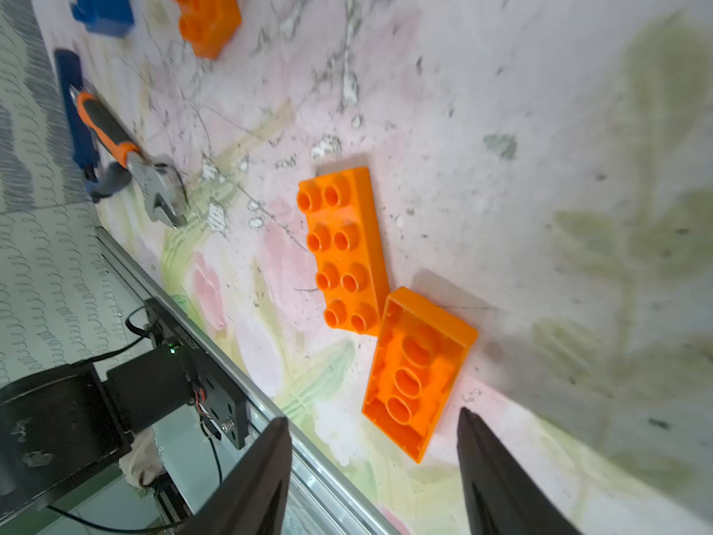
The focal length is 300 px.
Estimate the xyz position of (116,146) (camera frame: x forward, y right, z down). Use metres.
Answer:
(0.258, -0.199, -0.095)

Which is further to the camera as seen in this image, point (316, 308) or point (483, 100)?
point (316, 308)

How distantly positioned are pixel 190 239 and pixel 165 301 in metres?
0.14

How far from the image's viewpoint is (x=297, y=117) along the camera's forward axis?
0.13 m

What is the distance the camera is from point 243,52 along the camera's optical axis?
0.14 metres

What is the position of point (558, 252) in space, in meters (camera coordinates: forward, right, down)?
(0.080, 0.056, -0.004)

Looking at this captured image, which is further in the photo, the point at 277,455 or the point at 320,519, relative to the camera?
the point at 320,519

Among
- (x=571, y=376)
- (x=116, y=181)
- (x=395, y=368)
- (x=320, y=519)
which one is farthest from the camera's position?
(x=116, y=181)

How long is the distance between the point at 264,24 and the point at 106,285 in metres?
0.56

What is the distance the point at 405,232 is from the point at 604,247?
0.06 meters

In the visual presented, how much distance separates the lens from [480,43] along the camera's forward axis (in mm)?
77

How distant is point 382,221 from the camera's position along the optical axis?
11.6 centimetres

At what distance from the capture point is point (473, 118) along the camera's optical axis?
8.4 centimetres

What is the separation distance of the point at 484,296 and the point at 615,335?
0.114ft

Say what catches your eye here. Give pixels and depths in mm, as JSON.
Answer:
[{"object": "wrench", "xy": [129, 159], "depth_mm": 254}, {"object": "studs-up orange brick", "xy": [343, 253], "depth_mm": 121}, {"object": "upturned orange brick", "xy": [419, 373], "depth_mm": 111}]

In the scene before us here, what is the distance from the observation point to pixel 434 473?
14.1 cm

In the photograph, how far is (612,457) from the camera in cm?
8.6

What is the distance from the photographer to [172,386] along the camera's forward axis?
30.7 cm
